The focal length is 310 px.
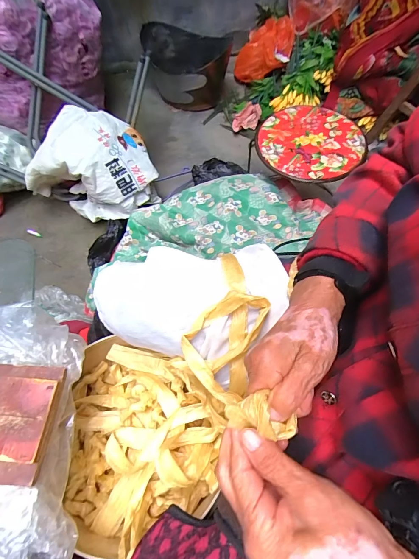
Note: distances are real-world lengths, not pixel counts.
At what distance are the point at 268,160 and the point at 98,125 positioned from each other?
49.2cm

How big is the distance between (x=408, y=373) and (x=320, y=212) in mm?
646

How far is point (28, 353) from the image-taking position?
37.7cm

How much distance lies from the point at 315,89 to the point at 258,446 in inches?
55.48

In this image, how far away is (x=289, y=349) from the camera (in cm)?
23.7

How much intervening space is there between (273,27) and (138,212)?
3.521ft

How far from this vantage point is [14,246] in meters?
0.967

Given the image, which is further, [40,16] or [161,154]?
[161,154]

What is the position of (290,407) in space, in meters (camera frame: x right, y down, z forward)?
(0.058, 0.091, 0.225)

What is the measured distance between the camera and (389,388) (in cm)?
25.8

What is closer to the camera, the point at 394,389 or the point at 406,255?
the point at 406,255

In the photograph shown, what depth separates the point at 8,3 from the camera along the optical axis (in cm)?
85.2

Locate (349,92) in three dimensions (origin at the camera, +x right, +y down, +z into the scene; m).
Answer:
(0.512, -0.682, 1.148)

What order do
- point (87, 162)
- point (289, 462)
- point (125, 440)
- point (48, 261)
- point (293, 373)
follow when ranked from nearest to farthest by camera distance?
point (289, 462) < point (293, 373) < point (125, 440) < point (87, 162) < point (48, 261)

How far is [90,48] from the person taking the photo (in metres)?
1.042

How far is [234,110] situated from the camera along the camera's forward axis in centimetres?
135.3

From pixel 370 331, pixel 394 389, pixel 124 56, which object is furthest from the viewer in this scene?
pixel 124 56

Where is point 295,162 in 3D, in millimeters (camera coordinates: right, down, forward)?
(219, -297, 798)

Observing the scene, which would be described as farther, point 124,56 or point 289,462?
point 124,56

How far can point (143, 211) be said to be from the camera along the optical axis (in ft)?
2.798

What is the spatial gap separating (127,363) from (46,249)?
662 millimetres

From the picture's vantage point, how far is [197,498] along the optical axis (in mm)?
464

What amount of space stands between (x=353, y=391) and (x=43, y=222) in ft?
3.584
